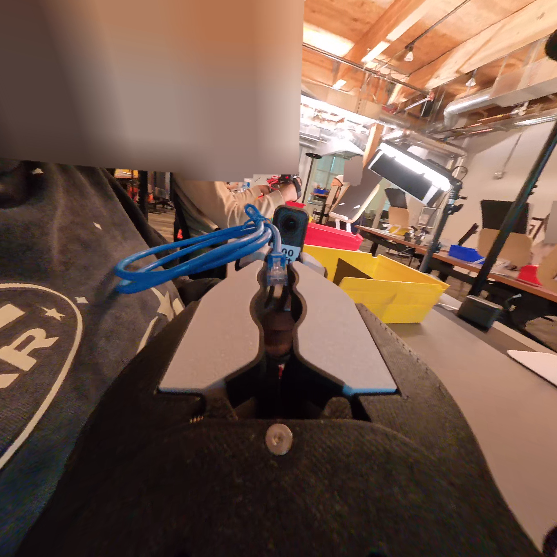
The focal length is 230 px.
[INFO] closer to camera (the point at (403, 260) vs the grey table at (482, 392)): the grey table at (482, 392)
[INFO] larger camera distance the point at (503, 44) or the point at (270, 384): the point at (503, 44)
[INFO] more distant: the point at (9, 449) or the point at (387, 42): the point at (387, 42)
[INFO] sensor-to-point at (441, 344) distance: 18.2 in
